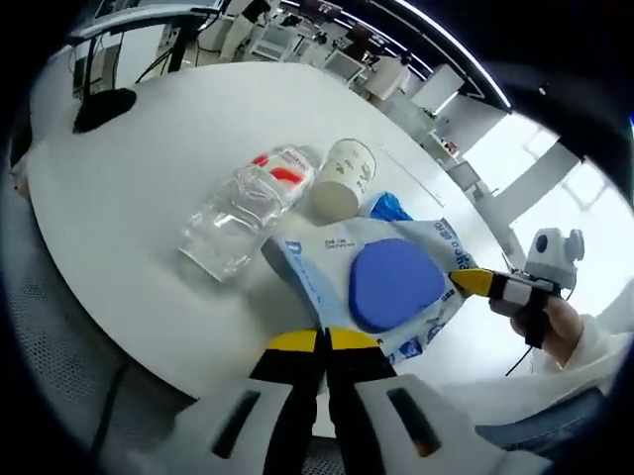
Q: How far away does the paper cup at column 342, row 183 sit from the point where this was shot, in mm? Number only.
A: 199
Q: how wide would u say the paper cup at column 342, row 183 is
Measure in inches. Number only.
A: 2.0
